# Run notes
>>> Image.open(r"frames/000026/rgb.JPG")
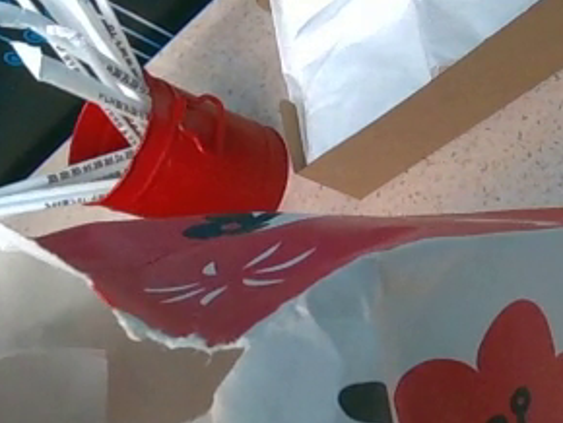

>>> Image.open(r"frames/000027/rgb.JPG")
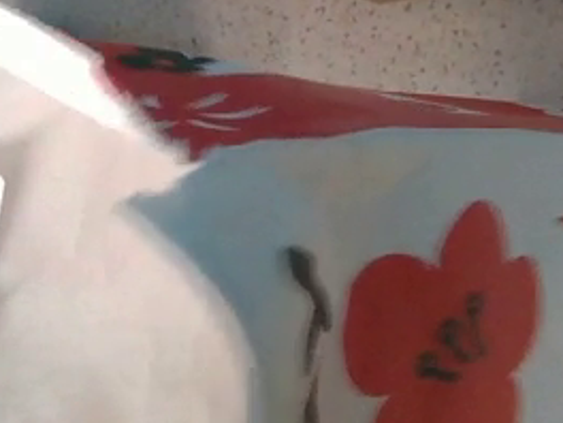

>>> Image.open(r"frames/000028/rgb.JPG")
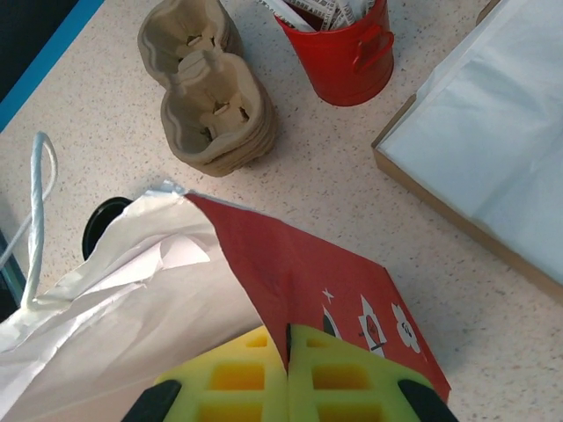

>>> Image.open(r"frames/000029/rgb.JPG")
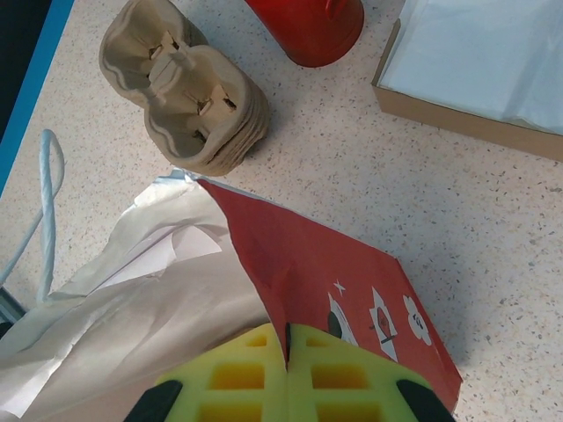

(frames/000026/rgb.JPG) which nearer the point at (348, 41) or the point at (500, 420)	point at (500, 420)
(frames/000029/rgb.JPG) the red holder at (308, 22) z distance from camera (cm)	29.4
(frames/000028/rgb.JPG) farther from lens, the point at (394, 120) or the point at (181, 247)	point at (394, 120)
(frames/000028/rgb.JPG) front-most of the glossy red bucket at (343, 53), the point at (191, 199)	point at (191, 199)
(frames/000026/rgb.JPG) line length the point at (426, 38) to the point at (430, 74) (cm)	2.4
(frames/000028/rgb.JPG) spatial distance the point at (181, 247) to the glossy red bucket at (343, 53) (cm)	25.1
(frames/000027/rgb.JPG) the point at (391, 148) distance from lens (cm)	10.1
